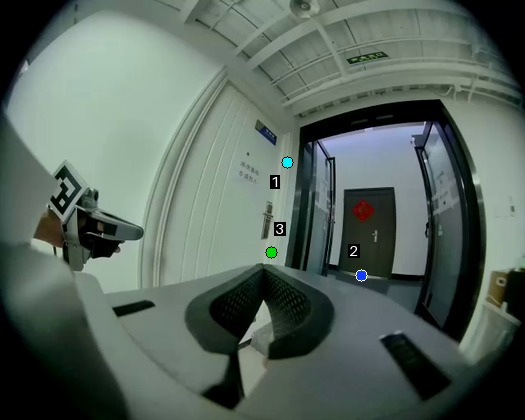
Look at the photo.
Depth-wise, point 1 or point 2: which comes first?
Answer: Point 1.
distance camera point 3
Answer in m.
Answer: 1.1 meters.
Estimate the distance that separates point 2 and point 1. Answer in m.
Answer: 3.5 meters.
